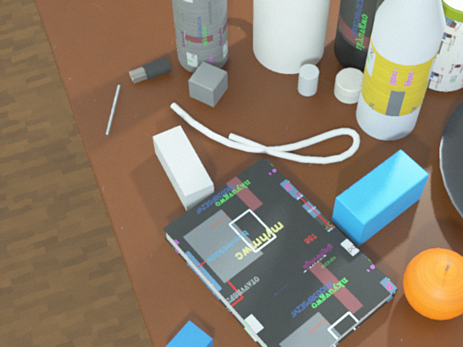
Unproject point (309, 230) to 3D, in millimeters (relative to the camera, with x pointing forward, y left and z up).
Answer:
(709, -70, -51)

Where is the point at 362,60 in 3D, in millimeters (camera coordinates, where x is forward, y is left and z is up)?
(805, -133, 115)

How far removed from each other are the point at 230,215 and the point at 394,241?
5.99 inches

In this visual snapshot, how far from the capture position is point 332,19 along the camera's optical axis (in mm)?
870

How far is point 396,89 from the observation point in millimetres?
715

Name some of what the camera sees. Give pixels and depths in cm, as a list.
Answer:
- block [183,167]: 73.6 cm

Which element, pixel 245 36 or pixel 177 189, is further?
pixel 245 36

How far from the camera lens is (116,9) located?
883 mm

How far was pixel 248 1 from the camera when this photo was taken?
0.89 metres

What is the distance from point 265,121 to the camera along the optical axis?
2.616ft

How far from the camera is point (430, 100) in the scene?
80.9cm

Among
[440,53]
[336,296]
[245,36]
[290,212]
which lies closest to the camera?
[336,296]

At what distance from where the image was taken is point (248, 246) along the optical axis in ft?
2.30

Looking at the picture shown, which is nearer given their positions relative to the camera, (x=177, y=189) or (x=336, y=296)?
(x=336, y=296)

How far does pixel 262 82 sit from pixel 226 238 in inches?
7.75

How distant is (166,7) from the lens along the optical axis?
0.88 m

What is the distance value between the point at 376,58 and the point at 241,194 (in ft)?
0.57

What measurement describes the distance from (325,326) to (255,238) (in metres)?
0.10
